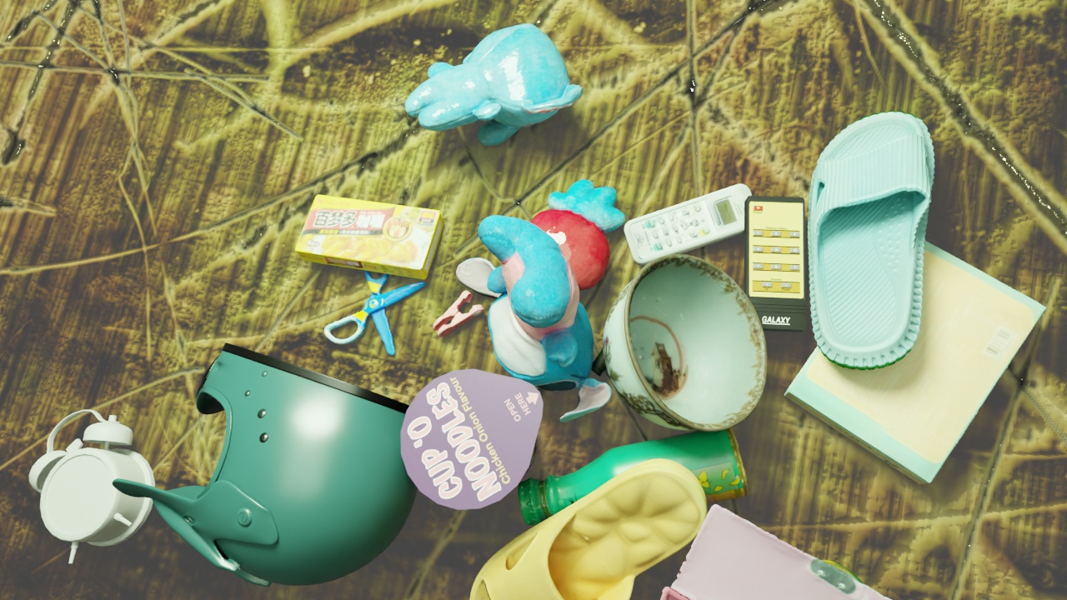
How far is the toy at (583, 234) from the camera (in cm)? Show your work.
Endpoints: (550, 194), (606, 271)
True span ≈ 9.9 cm
Span in pixels = sqrt((606 - 550)^2 + (271 - 194)^2) = 95 px
Focal length ≈ 760 px
Depth = focal length * true span / span in pixels = 760 * 9.9 / 95 = 79.2 cm
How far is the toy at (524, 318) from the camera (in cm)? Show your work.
Endpoints: (488, 217), (583, 416)
True span ≈ 20.7 cm
Span in pixels = sqrt((583 - 488)^2 + (416 - 217)^2) = 221 px
Depth = focal length * true span / span in pixels = 760 * 20.7 / 221 = 71.2 cm
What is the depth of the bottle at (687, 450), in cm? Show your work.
Endpoints: (517, 491), (743, 462)
True span ≈ 21.4 cm
Span in pixels = sqrt((743 - 517)^2 + (491 - 462)^2) = 228 px
Depth = focal length * true span / span in pixels = 760 * 21.4 / 228 = 71.3 cm
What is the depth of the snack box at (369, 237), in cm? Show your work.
Endpoints: (304, 225), (437, 245)
True span ≈ 14.9 cm
Span in pixels = sqrt((437 - 304)^2 + (245 - 225)^2) = 134 px
Depth = focal length * true span / span in pixels = 760 * 14.9 / 134 = 84.5 cm
